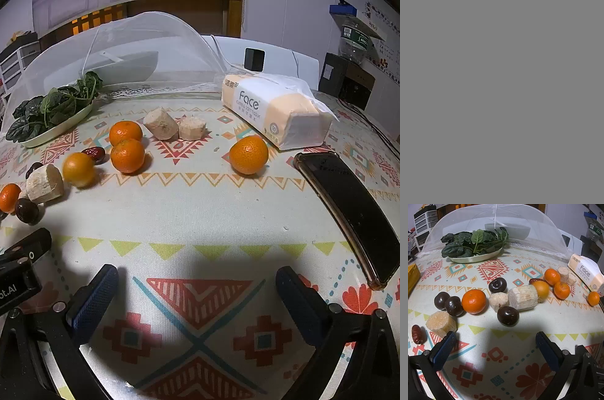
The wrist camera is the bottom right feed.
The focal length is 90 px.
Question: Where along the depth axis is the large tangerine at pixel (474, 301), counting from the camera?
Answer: 115 mm

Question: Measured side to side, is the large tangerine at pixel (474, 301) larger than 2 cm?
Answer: Yes

